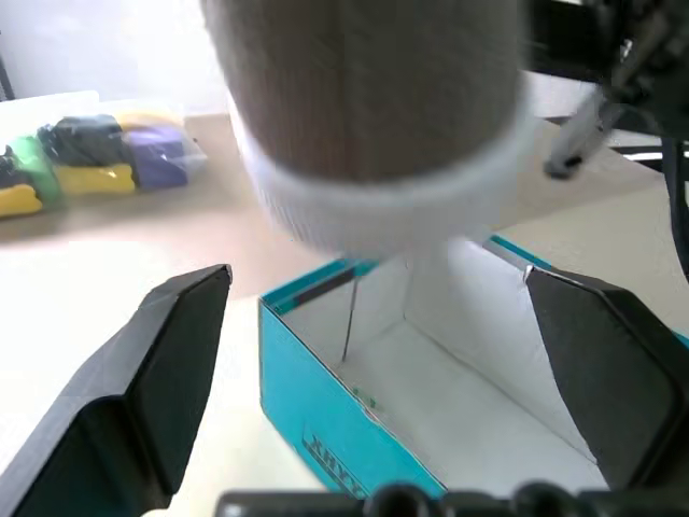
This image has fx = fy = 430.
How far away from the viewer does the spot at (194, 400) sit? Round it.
Looks like 8 centimeters.

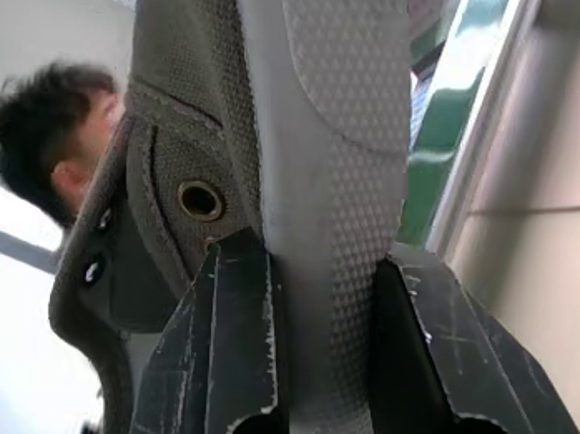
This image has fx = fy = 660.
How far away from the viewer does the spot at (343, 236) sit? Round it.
Looks like 8 centimeters.

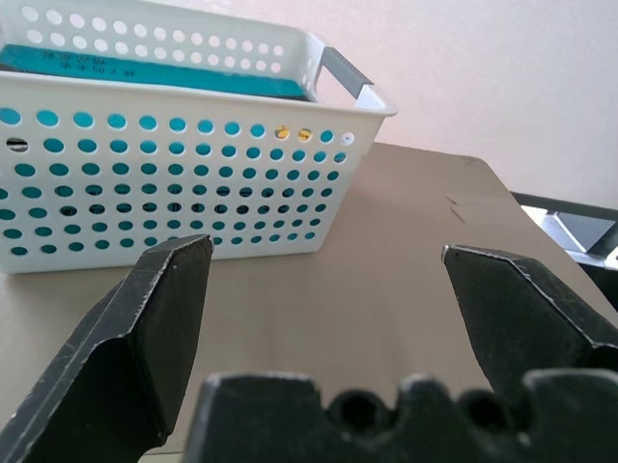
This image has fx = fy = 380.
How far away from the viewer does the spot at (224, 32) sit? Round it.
Looks like 33 centimeters.

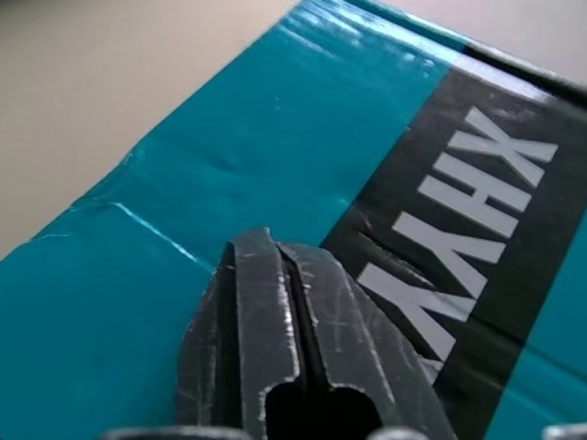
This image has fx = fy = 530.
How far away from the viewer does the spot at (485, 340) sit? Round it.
Looks like 11 centimeters.

